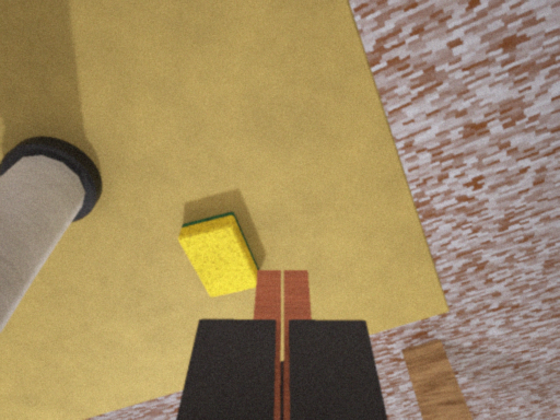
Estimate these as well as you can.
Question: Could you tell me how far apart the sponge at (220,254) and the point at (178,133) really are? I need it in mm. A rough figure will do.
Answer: 134 millimeters.

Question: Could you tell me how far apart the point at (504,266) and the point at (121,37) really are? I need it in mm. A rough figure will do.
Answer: 1722 millimeters.

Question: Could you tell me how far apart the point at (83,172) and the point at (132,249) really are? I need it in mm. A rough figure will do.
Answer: 115 millimeters.

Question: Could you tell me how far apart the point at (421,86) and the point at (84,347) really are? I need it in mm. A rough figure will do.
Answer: 1121 millimeters.

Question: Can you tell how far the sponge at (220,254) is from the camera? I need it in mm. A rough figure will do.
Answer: 437 millimeters.

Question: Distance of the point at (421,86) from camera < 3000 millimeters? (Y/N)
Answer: Y.

